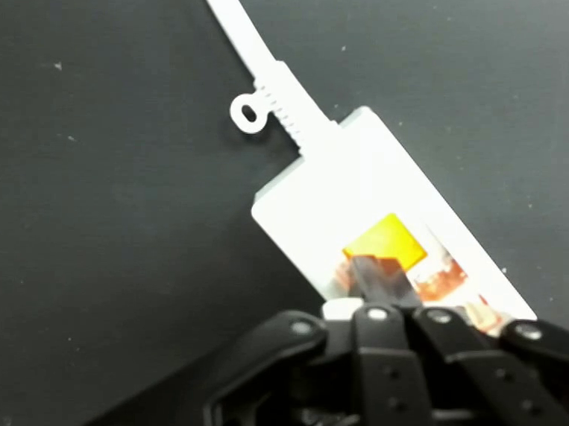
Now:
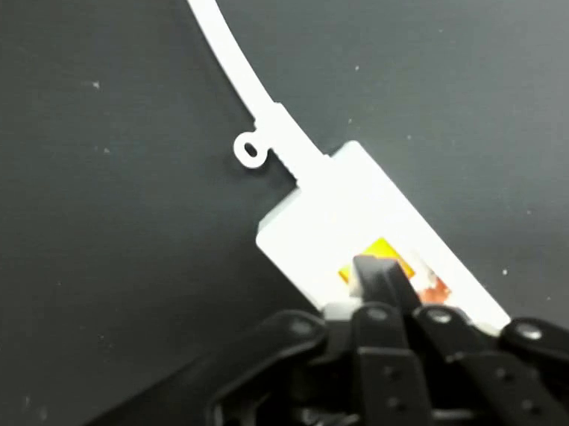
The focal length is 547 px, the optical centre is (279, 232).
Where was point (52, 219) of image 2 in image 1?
[17, 210]
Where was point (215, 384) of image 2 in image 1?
on the gripper
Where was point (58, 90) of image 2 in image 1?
[22, 68]
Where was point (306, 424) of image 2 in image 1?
on the gripper
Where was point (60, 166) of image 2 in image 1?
[25, 152]
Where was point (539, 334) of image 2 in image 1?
on the gripper
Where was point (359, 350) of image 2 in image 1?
on the gripper
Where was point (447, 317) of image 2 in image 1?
on the gripper
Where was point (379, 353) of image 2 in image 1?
on the gripper
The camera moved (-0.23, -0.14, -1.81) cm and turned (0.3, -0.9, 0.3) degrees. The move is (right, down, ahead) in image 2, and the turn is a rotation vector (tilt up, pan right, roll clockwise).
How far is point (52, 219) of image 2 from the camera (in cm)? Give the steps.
Match in image 1: (17, 210)
Lens distortion: small
Corrected for the turn = (17, 210) rotated by (-0.3, 0.9, -0.3) degrees = (27, 214)
Disparity in x = 27 - 52 = -25 px
Pixels from centre = 27 - 279 = -252 px
Depth = (focal length · move right - pixels from centre · move ahead) / disparity = (547 · (-0.23) - (-252) · (-1.81)) / (-25) = (-125.81 - 456.12) / (-25) = -581.93 / (-25) = 23.3 cm
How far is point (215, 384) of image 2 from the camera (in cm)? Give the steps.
Match in image 1: it moves with the camera, so can't triangulate
Estimated depth ≈ 10.0 cm
